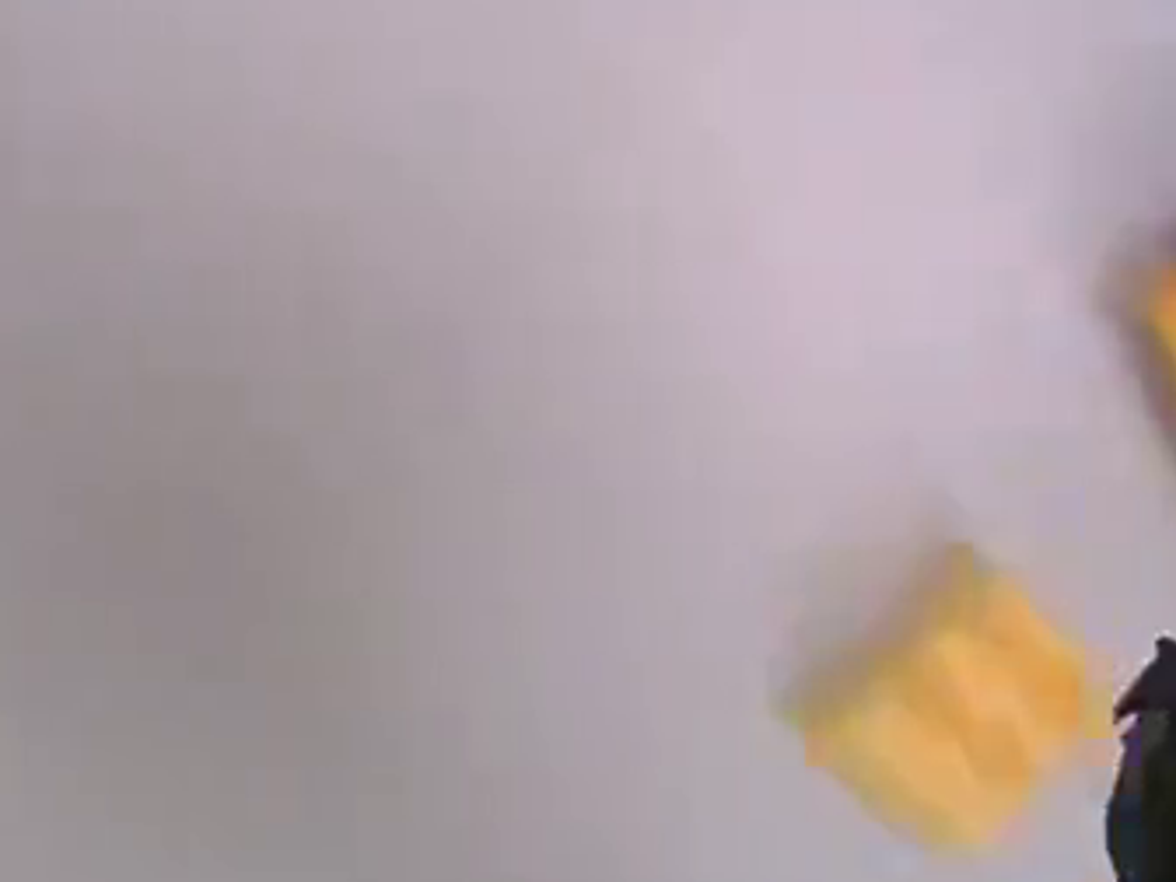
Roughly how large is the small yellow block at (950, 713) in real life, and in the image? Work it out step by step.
Real size ≈ 4.9 cm
Edges: (867, 802), (1040, 620)
Apparent size = √((1040 - 867)² + (802 - 620)²) = 251 px
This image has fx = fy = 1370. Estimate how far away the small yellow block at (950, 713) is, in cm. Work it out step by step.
Depth = focal length · real size / apparent size = 1370 · 4.9 / 251 = 26.7 cm
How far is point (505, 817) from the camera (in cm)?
27.4
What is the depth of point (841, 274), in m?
0.26
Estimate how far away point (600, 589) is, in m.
0.27
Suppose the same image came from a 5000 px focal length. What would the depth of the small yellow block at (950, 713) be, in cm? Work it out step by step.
Depth = focal length · real size / apparent size = 5000 · 4.9 / 251 = 97.6 cm
